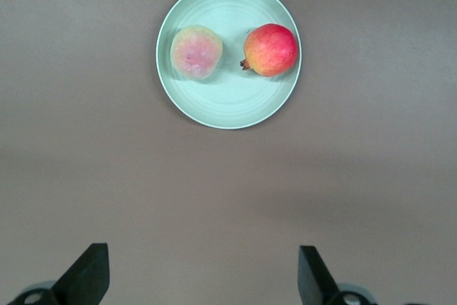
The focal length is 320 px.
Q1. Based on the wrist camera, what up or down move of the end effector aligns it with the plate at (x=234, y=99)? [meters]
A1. up 0.074

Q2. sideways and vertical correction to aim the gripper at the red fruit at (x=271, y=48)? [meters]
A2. right 0.075, then up 0.147

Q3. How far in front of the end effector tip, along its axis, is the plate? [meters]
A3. 0.383

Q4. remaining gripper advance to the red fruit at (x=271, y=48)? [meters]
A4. 0.310

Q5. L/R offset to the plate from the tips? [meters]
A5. right 0.025

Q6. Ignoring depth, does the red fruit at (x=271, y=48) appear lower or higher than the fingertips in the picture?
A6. higher

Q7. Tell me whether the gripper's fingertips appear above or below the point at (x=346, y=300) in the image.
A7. above

